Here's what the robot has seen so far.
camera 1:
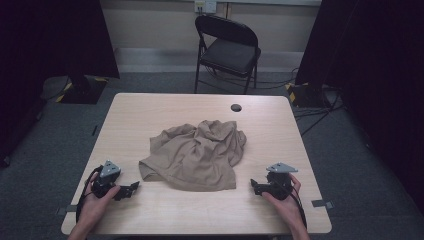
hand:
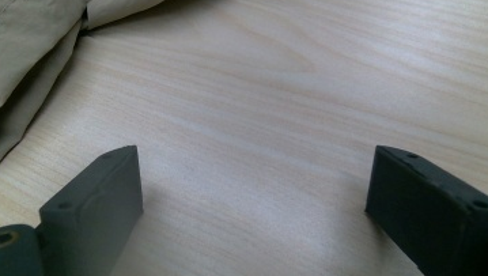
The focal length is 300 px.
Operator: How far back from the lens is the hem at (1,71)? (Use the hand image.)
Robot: 13.4 centimetres
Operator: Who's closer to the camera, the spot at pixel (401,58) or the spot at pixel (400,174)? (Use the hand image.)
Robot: The spot at pixel (400,174)
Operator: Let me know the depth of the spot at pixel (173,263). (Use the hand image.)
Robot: 10.8 centimetres
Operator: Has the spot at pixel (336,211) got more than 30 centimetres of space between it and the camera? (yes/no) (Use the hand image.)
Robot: No
